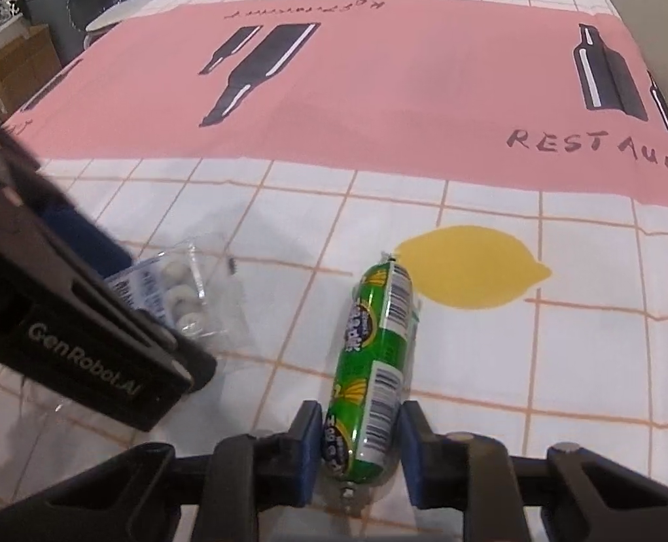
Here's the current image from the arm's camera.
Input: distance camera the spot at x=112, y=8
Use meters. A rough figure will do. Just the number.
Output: 1.41
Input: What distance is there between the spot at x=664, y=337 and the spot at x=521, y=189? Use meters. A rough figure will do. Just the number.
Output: 0.10
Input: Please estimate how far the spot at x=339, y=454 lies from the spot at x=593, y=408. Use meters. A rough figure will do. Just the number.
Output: 0.10
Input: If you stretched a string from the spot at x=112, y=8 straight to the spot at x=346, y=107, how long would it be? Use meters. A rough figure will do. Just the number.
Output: 1.58
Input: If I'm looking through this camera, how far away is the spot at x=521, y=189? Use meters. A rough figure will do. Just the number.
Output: 0.23
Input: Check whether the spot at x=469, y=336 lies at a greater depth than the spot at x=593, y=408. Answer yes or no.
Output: Yes
